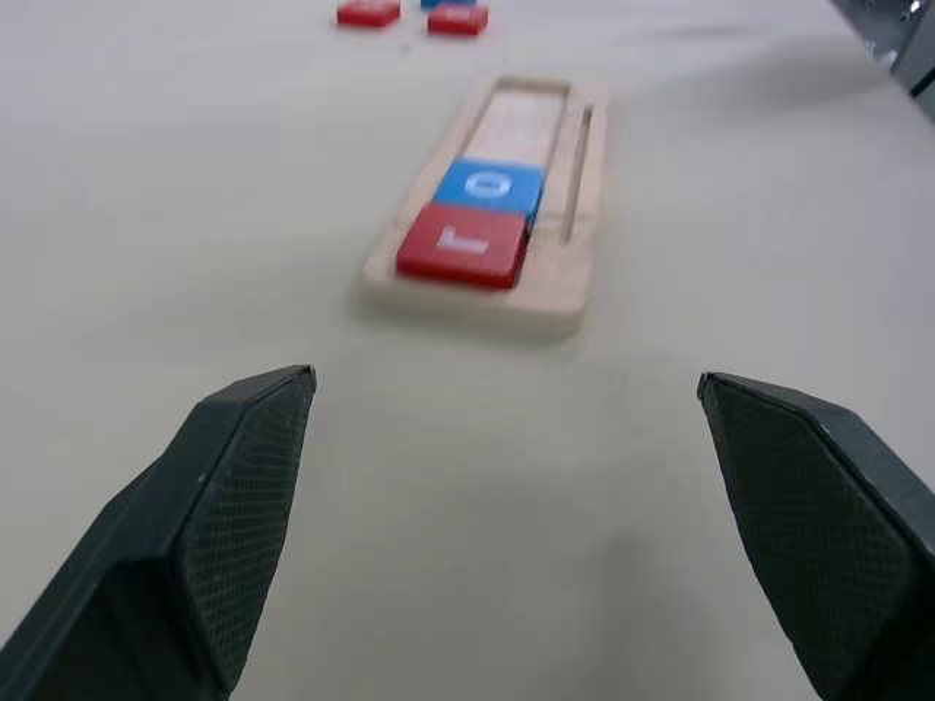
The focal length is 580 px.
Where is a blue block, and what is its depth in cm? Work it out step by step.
Position in the image: (494, 186)
Edge pixels: (446, 175), (539, 196)
Apparent size = sqrt((539 - 446)**2 + (196 - 175)**2) = 95 px
Real size ~ 3.4 cm
Depth = focal length * real size / apparent size = 580 * 3.4 / 95 = 20.8 cm
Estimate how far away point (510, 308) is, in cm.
16.3
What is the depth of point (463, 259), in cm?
16.6
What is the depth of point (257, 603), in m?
0.074
